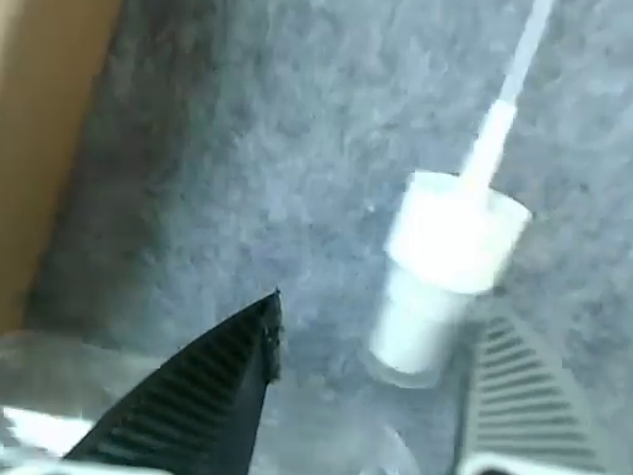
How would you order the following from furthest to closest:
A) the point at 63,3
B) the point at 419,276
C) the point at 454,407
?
the point at 454,407 > the point at 419,276 > the point at 63,3

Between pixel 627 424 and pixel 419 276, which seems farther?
pixel 627 424

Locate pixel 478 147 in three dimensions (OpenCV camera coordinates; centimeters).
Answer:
(3.3, -1.9, 11.5)

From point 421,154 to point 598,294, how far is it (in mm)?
50

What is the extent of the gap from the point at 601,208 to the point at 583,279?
1.6cm

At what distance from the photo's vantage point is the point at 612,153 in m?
0.116

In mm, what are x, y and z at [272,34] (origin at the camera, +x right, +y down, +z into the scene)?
(-9, -41, 110)

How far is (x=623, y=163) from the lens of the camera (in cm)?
11.7

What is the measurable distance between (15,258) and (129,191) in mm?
26

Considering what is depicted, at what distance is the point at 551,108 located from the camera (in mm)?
114

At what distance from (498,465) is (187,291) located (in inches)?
2.94

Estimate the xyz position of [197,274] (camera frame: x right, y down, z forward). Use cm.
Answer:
(-2.7, 0.8, 12.4)

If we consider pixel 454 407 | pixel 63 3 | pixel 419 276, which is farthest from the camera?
pixel 454 407

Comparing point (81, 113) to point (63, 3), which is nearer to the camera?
point (63, 3)

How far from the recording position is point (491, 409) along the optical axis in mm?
91

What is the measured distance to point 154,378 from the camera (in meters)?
0.101

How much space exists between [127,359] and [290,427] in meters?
0.042

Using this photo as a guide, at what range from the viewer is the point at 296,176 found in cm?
11.7

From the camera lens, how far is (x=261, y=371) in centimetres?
11.9

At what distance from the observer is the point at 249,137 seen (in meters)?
0.116

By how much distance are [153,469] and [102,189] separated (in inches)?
2.47

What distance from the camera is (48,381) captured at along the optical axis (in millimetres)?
124

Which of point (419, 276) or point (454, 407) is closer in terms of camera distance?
point (419, 276)
